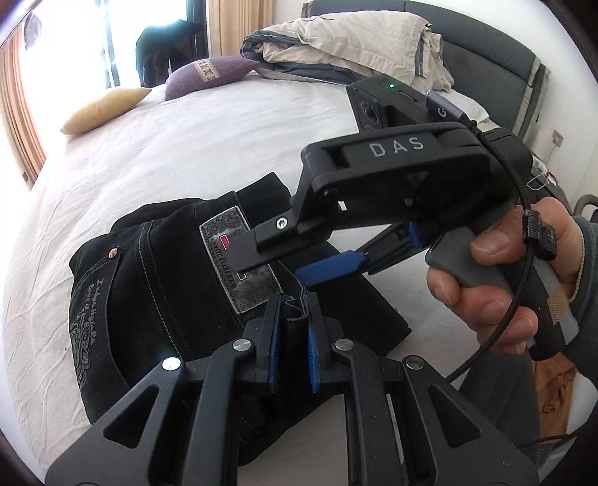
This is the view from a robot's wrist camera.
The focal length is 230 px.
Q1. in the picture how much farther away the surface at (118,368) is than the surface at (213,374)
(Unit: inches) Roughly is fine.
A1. That's about 3 inches.

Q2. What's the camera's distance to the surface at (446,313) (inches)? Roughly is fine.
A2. 9 inches, roughly.

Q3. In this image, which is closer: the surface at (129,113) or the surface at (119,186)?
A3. Pretty sure it's the surface at (119,186).

